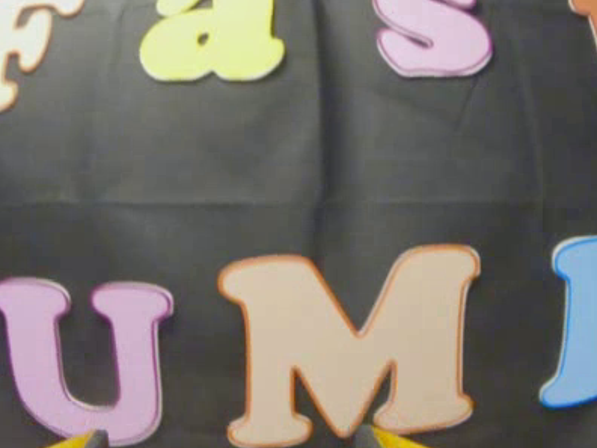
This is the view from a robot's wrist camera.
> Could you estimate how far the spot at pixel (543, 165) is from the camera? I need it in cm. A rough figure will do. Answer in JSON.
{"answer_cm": 69}
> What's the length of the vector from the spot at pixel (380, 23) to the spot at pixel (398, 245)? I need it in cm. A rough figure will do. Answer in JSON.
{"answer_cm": 39}
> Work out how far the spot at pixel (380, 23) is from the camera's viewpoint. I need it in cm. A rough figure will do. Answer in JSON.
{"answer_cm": 71}
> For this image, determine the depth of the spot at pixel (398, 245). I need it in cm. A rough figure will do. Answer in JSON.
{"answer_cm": 66}
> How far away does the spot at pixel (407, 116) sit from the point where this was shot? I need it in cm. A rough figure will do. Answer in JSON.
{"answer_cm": 69}
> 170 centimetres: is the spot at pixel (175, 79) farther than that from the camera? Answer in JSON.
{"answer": false}
